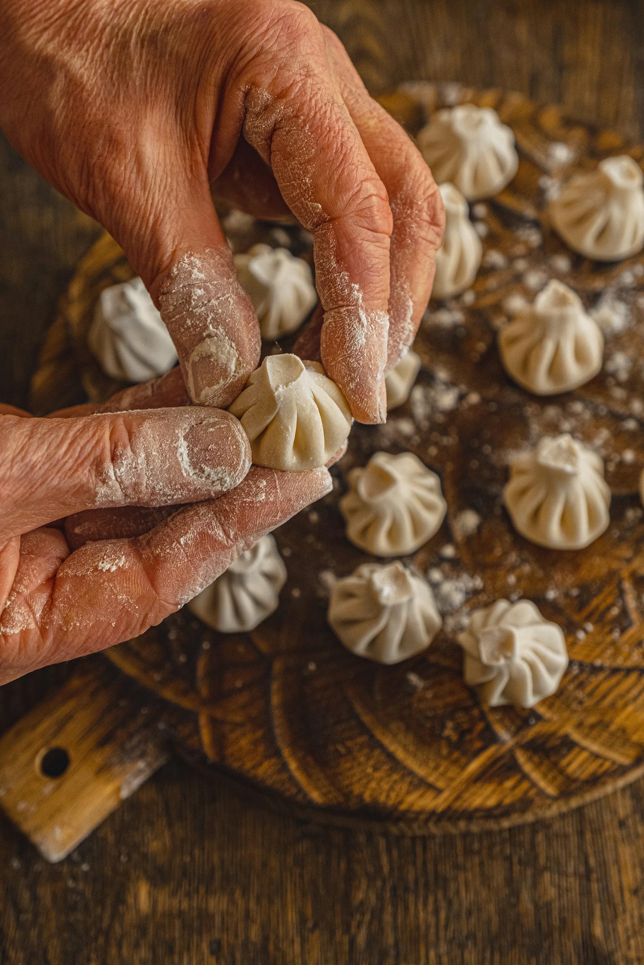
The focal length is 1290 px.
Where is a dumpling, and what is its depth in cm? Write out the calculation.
Pixel: (293, 414)
Opposite edges: (260, 366), (326, 462)
Span in the image = √((326 − 260)² + (462 − 366)²) = 116 px
Real span ≈ 2.8 cm
Depth = focal length × real span ÷ span in the image = 1290 × 2.8 ÷ 116 = 31.1 cm
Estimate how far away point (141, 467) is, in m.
0.294
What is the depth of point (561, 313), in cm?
40.3
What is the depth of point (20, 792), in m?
0.360
